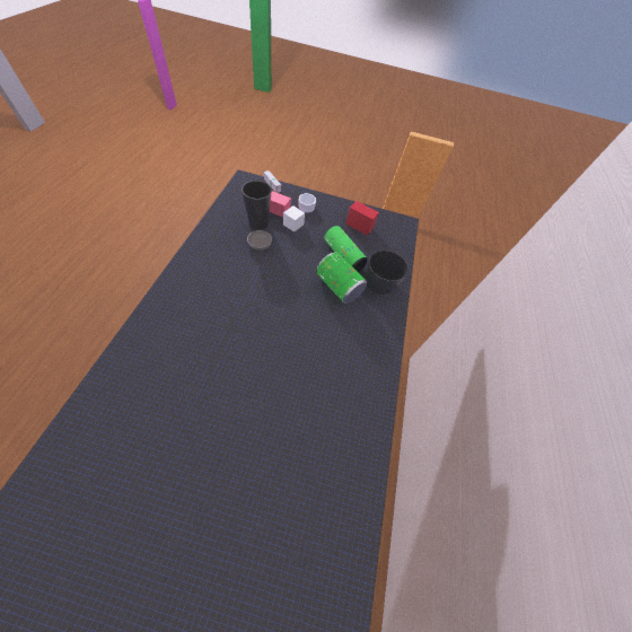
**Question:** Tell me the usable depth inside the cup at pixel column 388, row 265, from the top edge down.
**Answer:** roughly 6.7 cm

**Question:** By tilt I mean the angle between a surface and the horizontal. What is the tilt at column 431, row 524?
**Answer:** roughly 90°

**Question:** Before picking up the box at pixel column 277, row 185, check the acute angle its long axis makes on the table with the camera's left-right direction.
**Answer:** roughly 56°

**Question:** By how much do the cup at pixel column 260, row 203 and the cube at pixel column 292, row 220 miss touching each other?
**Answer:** roughly 3.7 cm

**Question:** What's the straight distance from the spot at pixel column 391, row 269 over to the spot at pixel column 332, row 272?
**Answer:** roughly 18.0 cm

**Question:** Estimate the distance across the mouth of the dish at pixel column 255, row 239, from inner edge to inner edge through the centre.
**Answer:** roughly 6.1 cm

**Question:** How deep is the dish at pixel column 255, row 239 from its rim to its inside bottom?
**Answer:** roughly 1.6 cm

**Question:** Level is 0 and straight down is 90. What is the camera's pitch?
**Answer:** roughly 57°

